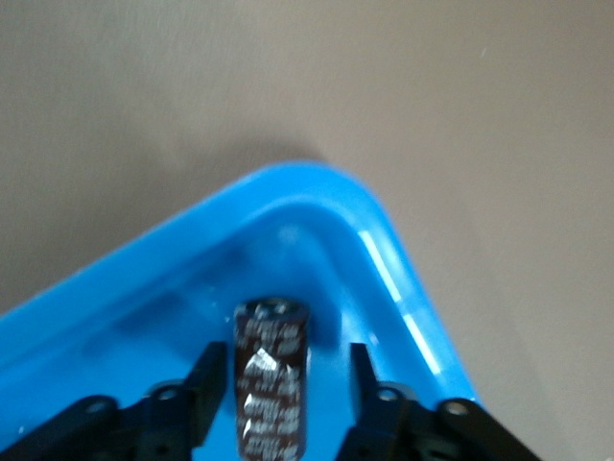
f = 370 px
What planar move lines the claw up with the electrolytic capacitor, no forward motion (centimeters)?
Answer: 0.2 cm to the left and 1.5 cm up
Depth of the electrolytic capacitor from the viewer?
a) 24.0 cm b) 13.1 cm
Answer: b) 13.1 cm
